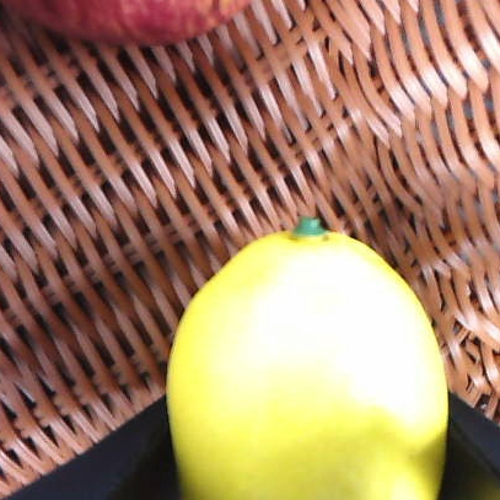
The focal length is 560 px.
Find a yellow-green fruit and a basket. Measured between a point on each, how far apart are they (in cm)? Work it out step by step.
Yellow-green fruit: pixel (306, 394), depth ≈ 8.6 cm
Basket: pixel (495, 136), depth ≈ 12.3 cm
Difference across the image ≈ 6.5 cm
Depth difference = 12.3 - 8.6 = 3.7 cm
Total distance = sqrt(difference across the image^2 + depth difference^2) = sqrt(6.5^2 + 3.7^2) = 7.5 cm
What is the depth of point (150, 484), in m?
0.094
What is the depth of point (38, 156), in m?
0.135
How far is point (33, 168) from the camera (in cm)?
13.5
